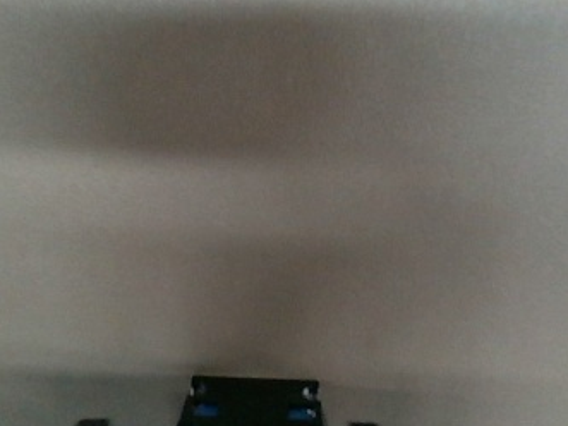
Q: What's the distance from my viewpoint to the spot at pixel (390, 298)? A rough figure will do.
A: Approximately 6 in.
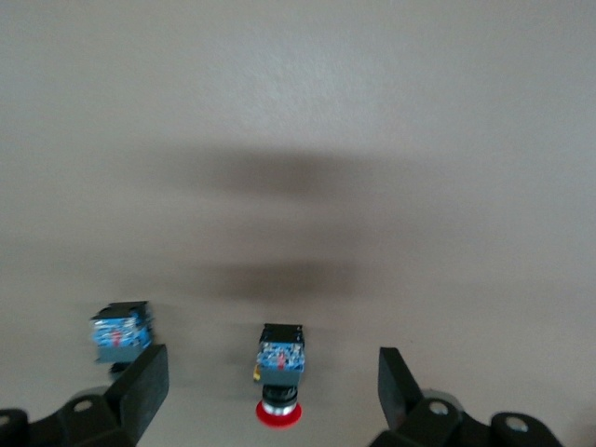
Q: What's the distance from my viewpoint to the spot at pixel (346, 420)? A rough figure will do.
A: Approximately 13 in.
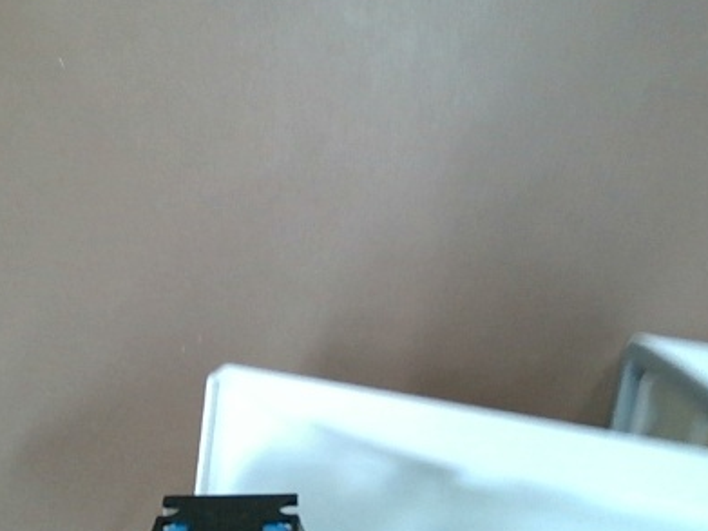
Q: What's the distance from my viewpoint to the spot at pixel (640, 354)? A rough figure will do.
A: Approximately 14 in.
